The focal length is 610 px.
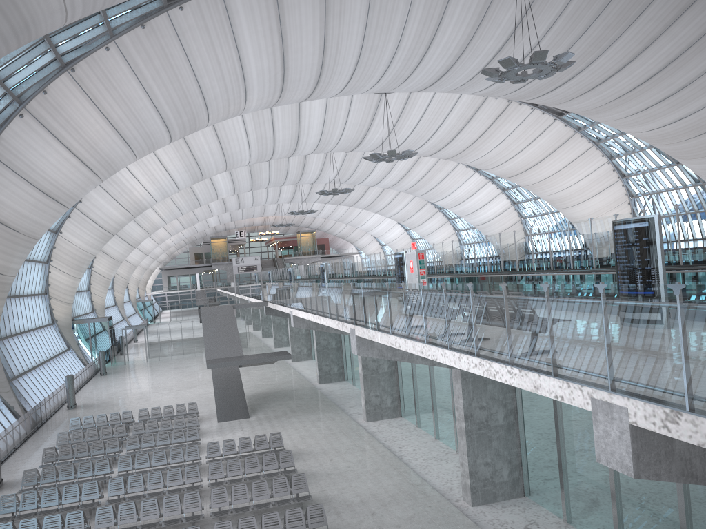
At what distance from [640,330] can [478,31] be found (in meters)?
28.4

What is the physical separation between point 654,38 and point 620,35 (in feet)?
6.71

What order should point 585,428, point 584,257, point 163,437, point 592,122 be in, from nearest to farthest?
point 585,428 < point 584,257 < point 163,437 < point 592,122

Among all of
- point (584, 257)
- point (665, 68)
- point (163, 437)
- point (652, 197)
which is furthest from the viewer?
point (652, 197)

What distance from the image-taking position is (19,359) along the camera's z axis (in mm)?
34554

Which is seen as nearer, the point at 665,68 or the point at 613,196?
the point at 665,68

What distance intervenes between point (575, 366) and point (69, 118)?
25.0 metres

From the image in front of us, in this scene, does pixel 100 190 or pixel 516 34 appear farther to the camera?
pixel 100 190

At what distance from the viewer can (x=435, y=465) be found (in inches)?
770

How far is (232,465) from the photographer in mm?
18629

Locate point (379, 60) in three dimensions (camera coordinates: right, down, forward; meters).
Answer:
(1.37, -10.55, 31.57)

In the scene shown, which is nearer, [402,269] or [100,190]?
[402,269]

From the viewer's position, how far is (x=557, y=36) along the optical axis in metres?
31.9

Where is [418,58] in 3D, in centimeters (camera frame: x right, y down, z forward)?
(343, -1088, 3223)

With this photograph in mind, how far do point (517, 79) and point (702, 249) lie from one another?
16.8 m

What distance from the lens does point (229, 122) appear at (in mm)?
43945

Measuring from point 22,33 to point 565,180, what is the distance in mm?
49004

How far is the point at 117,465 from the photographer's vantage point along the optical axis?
72.5ft

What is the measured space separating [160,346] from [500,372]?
47.6 meters

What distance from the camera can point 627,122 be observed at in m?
40.5

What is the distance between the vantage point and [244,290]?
156 feet

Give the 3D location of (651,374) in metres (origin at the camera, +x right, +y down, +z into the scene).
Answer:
(2.62, 0.97, 5.37)

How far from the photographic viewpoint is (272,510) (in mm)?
16708
